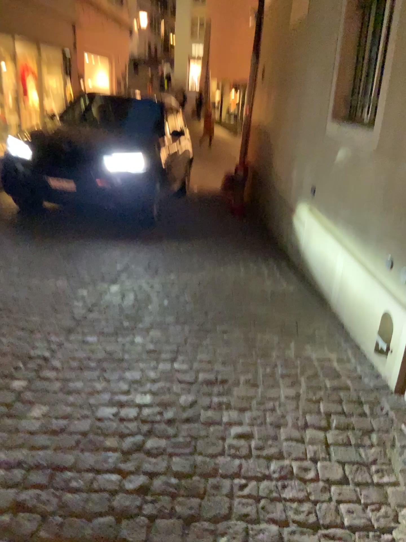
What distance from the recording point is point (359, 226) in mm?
2842

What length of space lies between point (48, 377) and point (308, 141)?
321 cm

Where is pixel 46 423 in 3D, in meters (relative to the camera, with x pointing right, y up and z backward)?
(-0.71, -0.72, -2.04)

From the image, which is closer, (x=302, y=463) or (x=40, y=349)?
(x=302, y=463)

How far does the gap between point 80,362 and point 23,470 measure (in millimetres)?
855

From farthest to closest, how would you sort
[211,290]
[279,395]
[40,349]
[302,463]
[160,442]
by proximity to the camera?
[211,290]
[40,349]
[279,395]
[160,442]
[302,463]

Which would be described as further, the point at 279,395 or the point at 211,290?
the point at 211,290

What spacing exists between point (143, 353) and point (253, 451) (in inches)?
40.6

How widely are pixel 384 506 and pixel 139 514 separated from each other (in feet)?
2.85

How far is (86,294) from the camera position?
3.57m

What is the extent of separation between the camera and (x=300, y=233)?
14.1 feet

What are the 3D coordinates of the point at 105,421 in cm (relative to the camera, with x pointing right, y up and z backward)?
(-44, -72, -205)

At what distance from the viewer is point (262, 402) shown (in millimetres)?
2188

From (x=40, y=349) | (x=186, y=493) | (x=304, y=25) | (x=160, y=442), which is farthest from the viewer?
(x=304, y=25)

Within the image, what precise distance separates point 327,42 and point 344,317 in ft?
8.14

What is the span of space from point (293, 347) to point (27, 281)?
229 cm

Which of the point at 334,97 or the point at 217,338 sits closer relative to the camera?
the point at 217,338

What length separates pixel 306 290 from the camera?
12.4 feet

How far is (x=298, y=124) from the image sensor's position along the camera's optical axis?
4707 millimetres

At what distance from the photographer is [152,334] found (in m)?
2.93

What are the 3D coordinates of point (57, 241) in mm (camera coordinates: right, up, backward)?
(-1624, 265, -4996)

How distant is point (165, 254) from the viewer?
15.7 ft

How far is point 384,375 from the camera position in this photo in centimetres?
236
